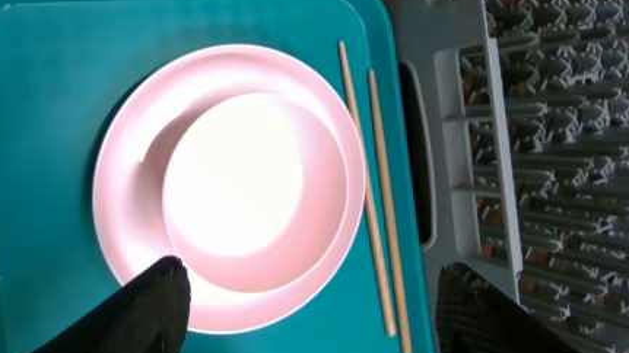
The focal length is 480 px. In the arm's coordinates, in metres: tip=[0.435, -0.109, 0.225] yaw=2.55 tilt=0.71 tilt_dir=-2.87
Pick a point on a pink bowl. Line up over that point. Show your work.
Pink bowl: at (253, 194)
Going straight down, the gripper lands at: (133, 185)
Offset right in the image ≈ 0.080 m
Offset up in the image ≈ -0.010 m
Image right, in the arm's axes = (cos(yaw), sin(yaw)) = (cos(2.55), sin(2.55)) = (-0.830, 0.558)
Image up, in the arm's axes = (-sin(yaw), cos(yaw)) = (-0.558, -0.830)
Move = offset right × image right + offset up × image up = 0.080 × (-0.830, 0.558) + (-0.010) × (-0.558, -0.830) = (-0.061, 0.053) m
New position = tip + move = (0.435, -0.109) + (-0.061, 0.053) = (0.374, -0.056) m
Length of the move = √((-0.061)² + 0.053²) = 0.081 m
Lined up before moving (within 0.02 m)? 0.081 ≥ 0.02, so no
